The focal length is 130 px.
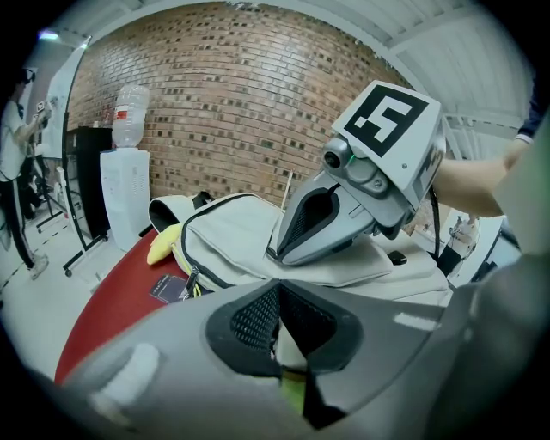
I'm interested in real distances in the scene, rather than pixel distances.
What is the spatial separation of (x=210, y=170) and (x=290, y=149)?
25.11 inches

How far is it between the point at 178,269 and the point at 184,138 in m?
1.068

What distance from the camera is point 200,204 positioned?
0.278 m

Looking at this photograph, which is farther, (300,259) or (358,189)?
(300,259)

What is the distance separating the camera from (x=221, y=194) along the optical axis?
1022 millimetres

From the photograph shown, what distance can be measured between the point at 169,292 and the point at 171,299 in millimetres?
13

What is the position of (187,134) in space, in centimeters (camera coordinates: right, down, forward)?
(-67.7, -62.7, 77.2)

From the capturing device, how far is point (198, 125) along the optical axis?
758mm

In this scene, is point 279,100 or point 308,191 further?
point 279,100

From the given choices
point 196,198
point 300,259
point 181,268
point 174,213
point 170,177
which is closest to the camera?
point 300,259

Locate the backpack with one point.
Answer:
(228, 241)

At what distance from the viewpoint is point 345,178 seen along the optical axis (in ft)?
0.360

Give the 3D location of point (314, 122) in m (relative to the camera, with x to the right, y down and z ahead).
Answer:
(0.287, -0.736, 0.859)

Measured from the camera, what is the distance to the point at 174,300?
131mm

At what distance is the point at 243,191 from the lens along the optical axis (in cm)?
103.5

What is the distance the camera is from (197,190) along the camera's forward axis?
38.38 inches

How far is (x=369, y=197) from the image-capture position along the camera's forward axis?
0.091m

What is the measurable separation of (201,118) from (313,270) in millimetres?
1158
